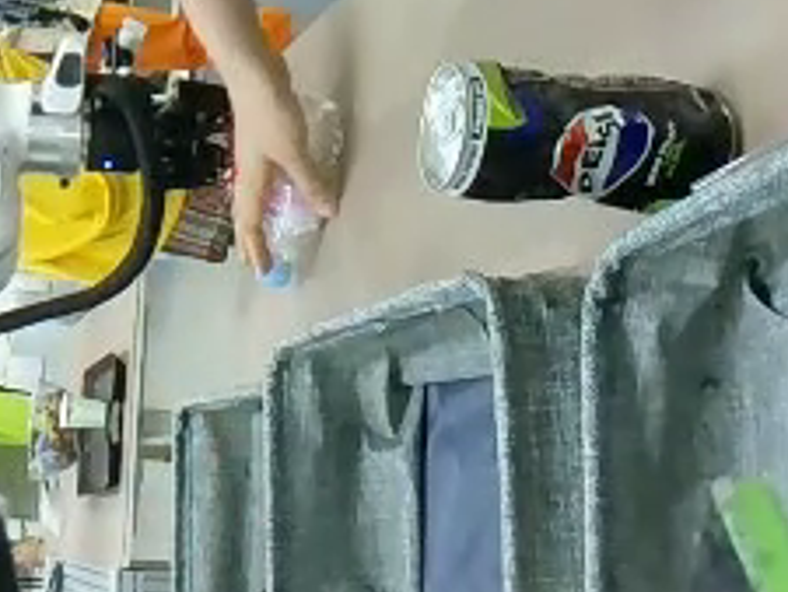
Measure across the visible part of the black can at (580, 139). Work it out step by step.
Actual size ≈ 4.8 cm
Edges: (576, 194), (586, 79)
Size in pixels = sqrt((586 - 576)^2 + (194 - 79)^2) = 115 px
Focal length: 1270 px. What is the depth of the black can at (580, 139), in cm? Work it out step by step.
Depth = focal length * actual size / size in pixels = 1270 * 4.8 / 115 = 53.0 cm
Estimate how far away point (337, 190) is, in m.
1.019
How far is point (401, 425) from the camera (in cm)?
78.5
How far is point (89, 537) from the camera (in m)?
2.464
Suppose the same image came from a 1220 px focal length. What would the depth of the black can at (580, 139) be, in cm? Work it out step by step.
Depth = focal length * actual size / size in pixels = 1220 * 4.8 / 115 = 50.9 cm
